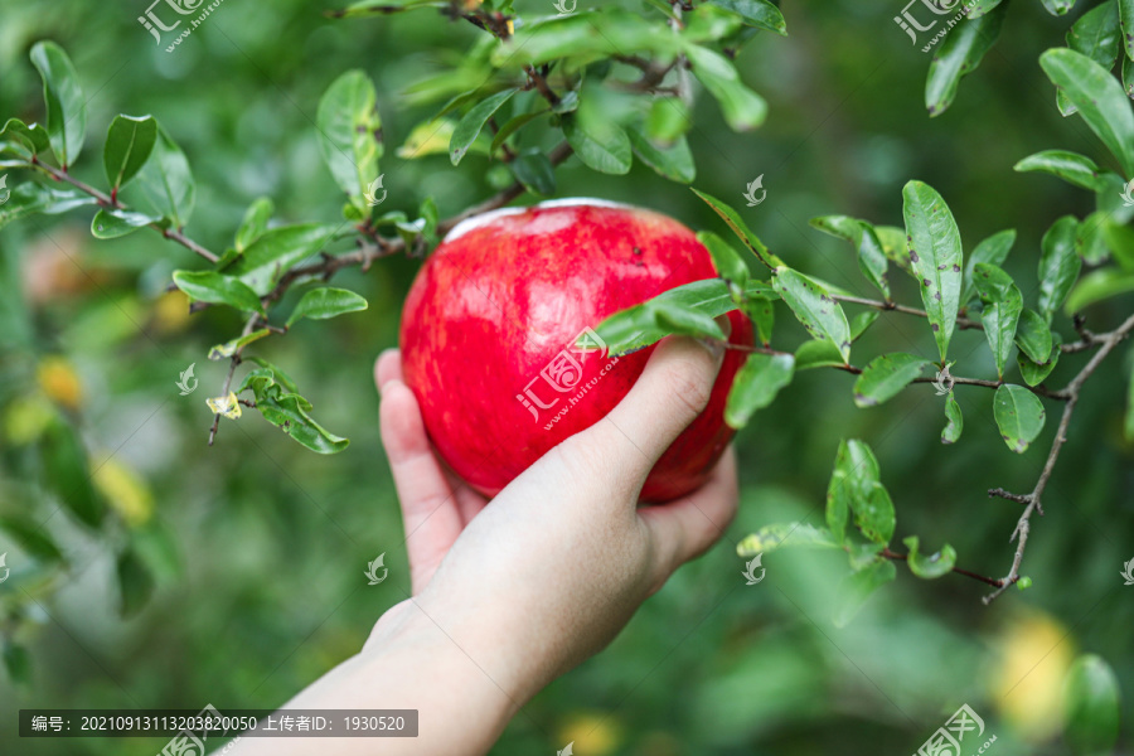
length of the green leaf seen at [934, 257]	1.7 inches
depth at the green leaf seen at [934, 257]	10.2 inches
the red pomegranate seen at [534, 333] span across	3.4 inches
Distance (the red pomegranate seen at [534, 333], the green leaf seen at [934, 257])	4.0 inches
